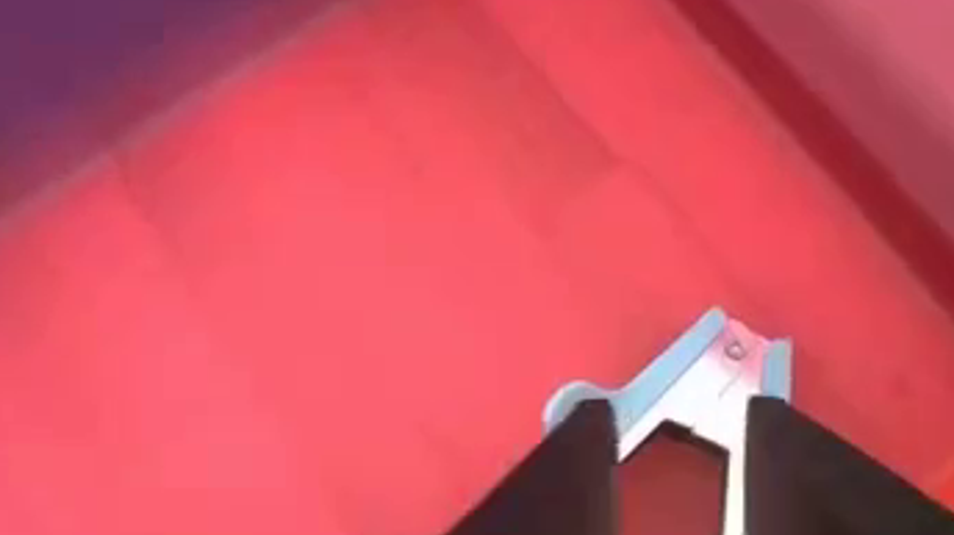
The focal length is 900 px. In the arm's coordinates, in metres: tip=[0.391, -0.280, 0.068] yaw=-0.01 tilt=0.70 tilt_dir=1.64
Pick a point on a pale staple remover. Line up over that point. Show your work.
Pale staple remover: at (708, 403)
Going straight down, the gripper lands at: (674, 498)
Offset right in the image ≈ 0.007 m
Offset up in the image ≈ 0.015 m
Image right, in the arm's axes = (cos(yaw), sin(yaw)) = (cos(-0.01), sin(-0.01)) = (1.000, -0.010)
Image up, in the arm's axes = (-sin(yaw), cos(yaw)) = (0.010, 1.000)
Move = offset right · image right + offset up · image up = 0.007 · (1.000, -0.010) + 0.015 · (0.010, 1.000) = (0.007, 0.015) m
Target = tip + move = (0.391, -0.280) + (0.007, 0.015) = (0.398, -0.265) m
Length of the move = √(0.007² + 0.015²) = 0.017 m
Lined up before the move (within 0.02 m)? 0.017 < 0.02, so yes
